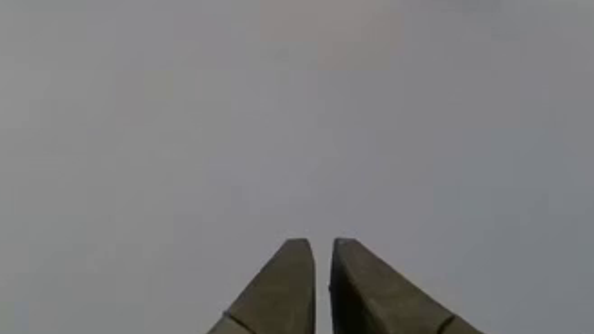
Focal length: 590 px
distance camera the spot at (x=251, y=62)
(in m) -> 0.26 m
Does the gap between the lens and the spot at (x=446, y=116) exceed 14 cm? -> yes
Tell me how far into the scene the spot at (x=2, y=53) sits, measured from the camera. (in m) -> 0.27 m
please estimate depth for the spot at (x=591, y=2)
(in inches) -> 11 in
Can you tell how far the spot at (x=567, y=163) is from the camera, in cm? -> 22 cm
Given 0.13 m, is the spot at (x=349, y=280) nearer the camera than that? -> yes
